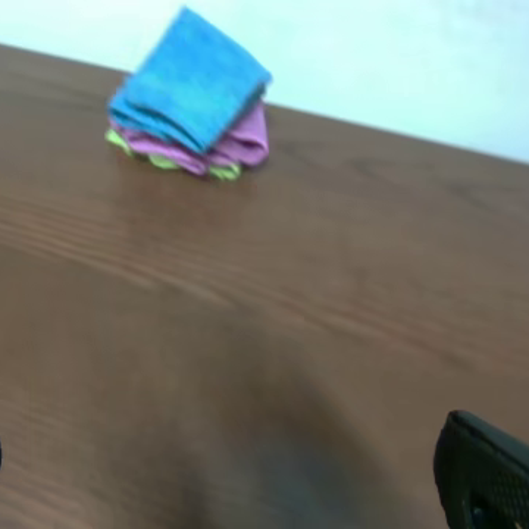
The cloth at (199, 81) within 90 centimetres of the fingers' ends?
yes
